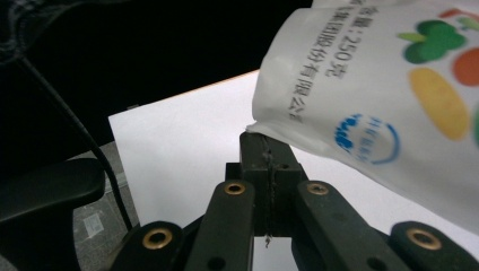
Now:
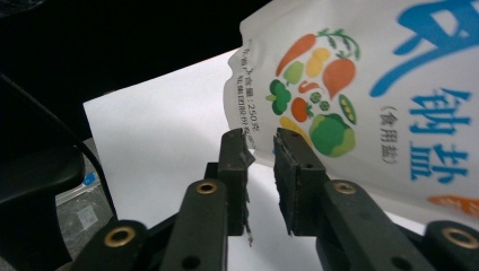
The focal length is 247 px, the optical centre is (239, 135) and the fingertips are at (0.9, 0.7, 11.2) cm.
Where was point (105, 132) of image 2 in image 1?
[130, 147]
